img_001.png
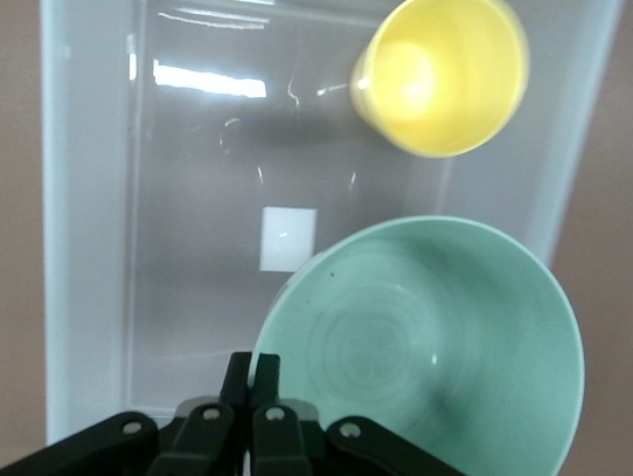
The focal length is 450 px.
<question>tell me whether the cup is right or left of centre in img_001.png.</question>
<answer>right</answer>
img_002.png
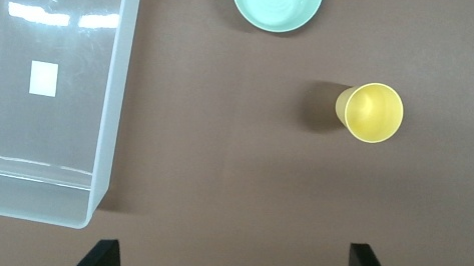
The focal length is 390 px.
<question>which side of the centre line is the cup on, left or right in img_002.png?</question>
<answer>right</answer>
